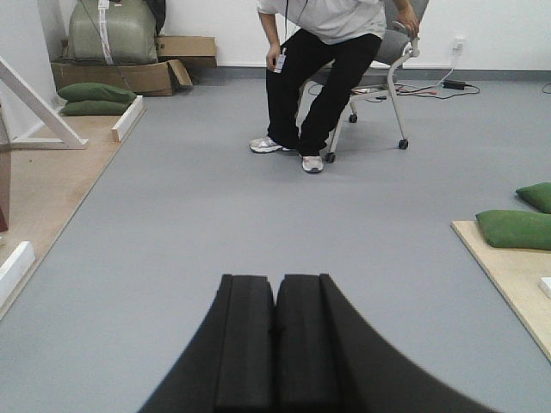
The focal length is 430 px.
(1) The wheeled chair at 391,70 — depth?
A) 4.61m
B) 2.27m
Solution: B
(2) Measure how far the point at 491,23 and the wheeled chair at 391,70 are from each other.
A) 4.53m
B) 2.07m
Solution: B
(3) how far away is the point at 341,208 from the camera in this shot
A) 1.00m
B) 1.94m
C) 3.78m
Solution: B
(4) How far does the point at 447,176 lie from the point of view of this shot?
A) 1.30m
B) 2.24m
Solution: B
